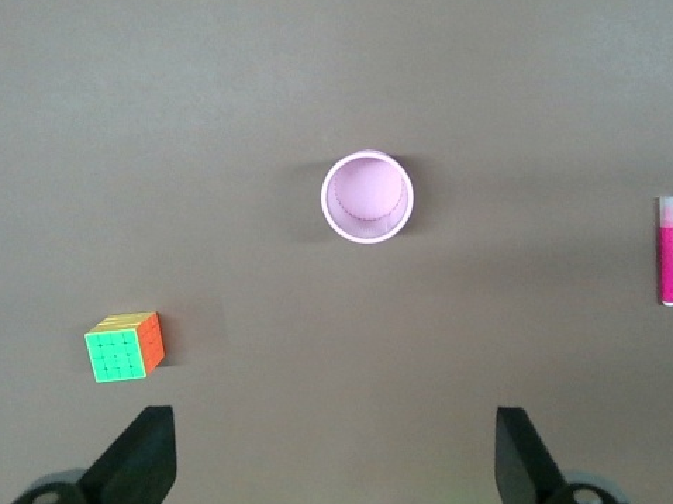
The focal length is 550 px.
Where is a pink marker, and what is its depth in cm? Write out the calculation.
Pixel: (666, 251)
Edges: (666, 196), (669, 306)
Apparent size = √((669 − 666)² + (306 − 196)²) = 110 px
Actual size ≈ 13.1 cm
Distance = focal length × actual size ÷ apparent size = 550 × 13.1 ÷ 110 = 65.5 cm
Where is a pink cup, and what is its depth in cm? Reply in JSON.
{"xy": [368, 196], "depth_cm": 62.1}
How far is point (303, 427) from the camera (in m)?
0.696
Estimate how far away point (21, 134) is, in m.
0.625
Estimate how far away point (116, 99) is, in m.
0.616
